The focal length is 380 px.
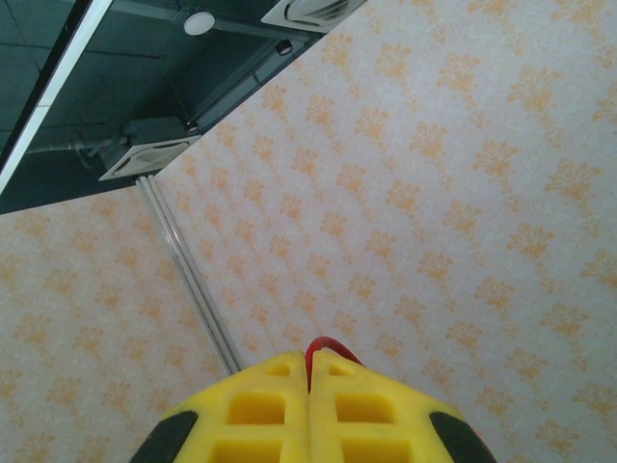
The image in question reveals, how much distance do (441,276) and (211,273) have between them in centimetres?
54.4

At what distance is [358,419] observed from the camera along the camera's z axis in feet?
0.240

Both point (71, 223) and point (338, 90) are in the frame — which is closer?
point (338, 90)

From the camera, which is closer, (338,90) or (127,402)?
(338,90)

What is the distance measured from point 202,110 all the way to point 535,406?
171.81 inches

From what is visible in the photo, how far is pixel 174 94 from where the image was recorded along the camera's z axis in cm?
443.9

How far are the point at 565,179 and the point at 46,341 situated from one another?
87.4 cm

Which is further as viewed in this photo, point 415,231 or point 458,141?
point 415,231

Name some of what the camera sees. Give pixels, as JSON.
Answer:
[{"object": "red cable", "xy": [323, 344]}]

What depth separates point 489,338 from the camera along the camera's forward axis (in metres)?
0.585

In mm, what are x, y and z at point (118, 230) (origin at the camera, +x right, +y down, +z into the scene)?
(-437, 4, 843)

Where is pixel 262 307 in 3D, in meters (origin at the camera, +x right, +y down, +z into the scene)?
(-0.111, 0.177, 0.846)

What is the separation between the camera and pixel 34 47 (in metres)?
2.973

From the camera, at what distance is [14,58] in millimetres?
2976

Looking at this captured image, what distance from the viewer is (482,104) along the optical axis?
497 mm

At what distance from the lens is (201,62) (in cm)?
409.4

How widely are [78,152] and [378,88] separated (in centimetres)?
433.2

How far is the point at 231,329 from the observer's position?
925mm
